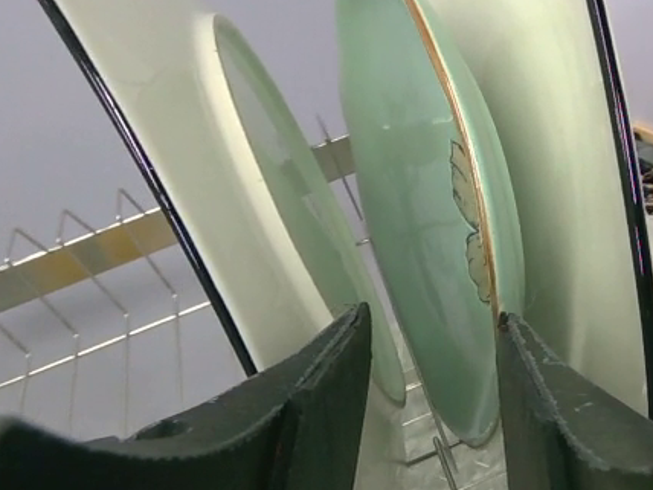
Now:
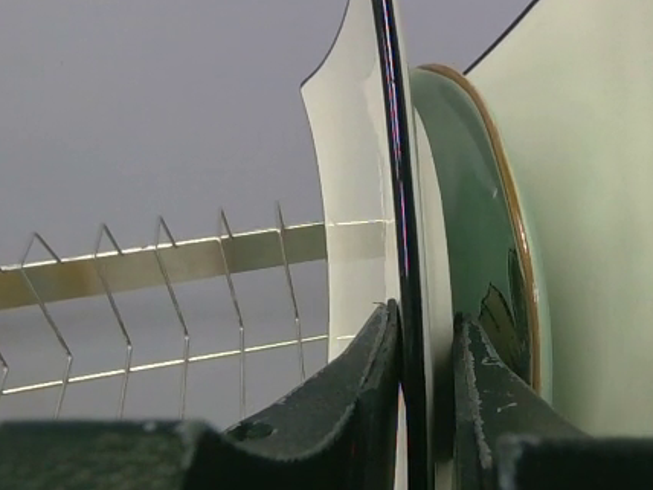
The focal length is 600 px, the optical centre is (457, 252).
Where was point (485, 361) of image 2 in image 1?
on the gripper
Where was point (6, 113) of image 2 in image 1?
[20, 117]
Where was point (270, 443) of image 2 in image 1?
on the gripper
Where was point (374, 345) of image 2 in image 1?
on the gripper
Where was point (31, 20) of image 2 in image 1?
[13, 23]
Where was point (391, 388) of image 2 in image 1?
on the gripper
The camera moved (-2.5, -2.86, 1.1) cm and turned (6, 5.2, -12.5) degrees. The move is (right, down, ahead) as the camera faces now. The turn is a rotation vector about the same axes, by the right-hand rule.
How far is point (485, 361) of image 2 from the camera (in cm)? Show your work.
Same point in image 1: it moves with the camera, so can't triangulate
Estimated depth ≈ 10.7 cm
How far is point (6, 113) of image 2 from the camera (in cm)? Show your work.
Same point in image 1: (20, 117)
Lens distortion: too large to triangulate
Estimated depth ≈ 36.7 cm
